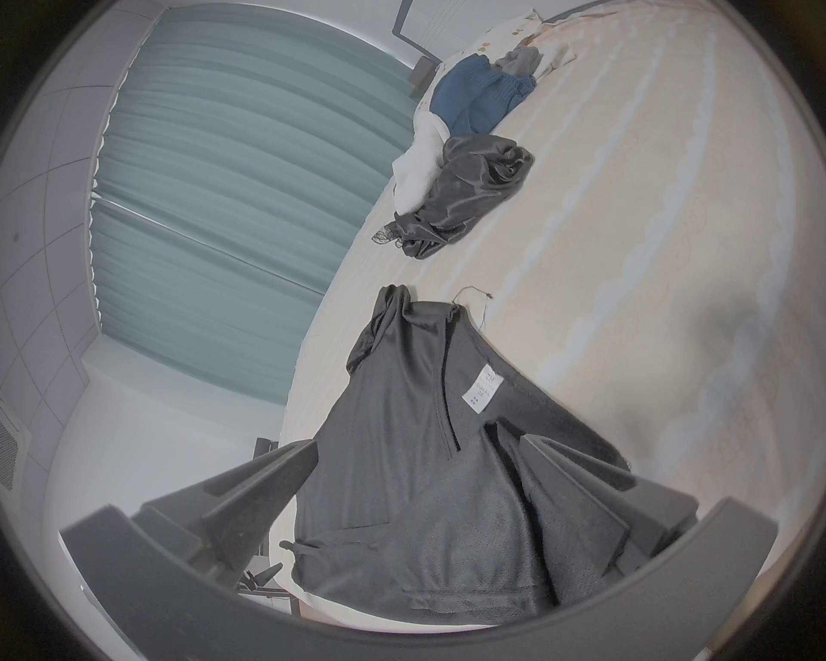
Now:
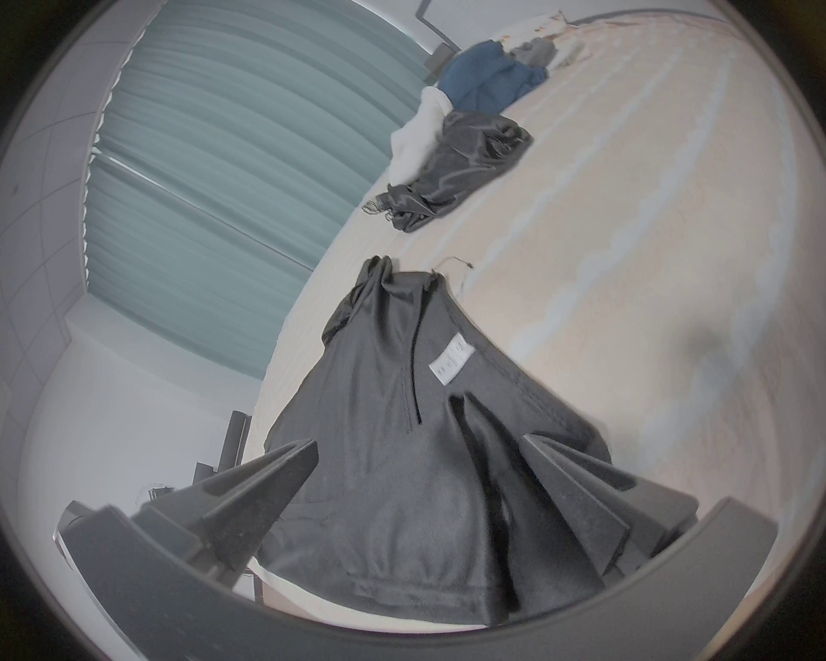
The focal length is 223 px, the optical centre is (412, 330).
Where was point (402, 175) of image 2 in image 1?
[407, 203]
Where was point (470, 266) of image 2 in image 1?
[489, 296]
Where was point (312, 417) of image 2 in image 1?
[346, 446]
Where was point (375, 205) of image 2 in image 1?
[384, 235]
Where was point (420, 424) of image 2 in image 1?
[459, 450]
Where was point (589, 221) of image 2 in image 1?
[599, 248]
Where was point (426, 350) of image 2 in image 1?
[456, 380]
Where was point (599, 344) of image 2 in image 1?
[616, 370]
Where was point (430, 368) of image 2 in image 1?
[462, 398]
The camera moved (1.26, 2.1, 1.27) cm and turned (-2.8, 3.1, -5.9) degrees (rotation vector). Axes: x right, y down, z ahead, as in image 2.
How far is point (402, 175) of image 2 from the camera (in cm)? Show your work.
Same point in image 1: (407, 203)
Lens distortion: too large to triangulate
Estimated depth ≈ 29.2 cm
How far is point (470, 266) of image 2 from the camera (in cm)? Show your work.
Same point in image 1: (489, 296)
Lens distortion: small
With the camera's turn undone = (489, 296) rotated by (2.8, -3.1, 5.9) degrees = (480, 293)
Disparity in y = 293 − 266 = 27 px
Pixels from centre = 293 − 330 = -37 px
Depth = (focal length × move down − pixels from centre × move ahead) / disparity = (223 × 2.1 − (-37) × 1.27) / 27 = (468.3 − (-46.99)) / 27 = 515.29 / 27 = 19.1 cm
